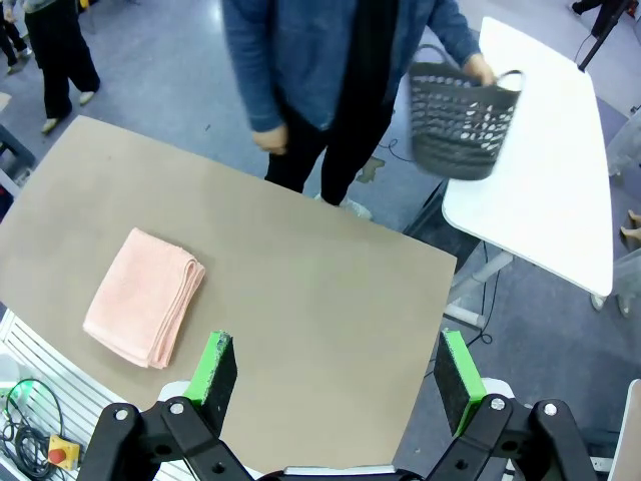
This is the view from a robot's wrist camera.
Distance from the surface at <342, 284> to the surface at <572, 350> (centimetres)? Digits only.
167.6
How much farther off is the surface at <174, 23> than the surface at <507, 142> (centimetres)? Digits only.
149.0
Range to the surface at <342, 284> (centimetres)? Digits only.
77.3
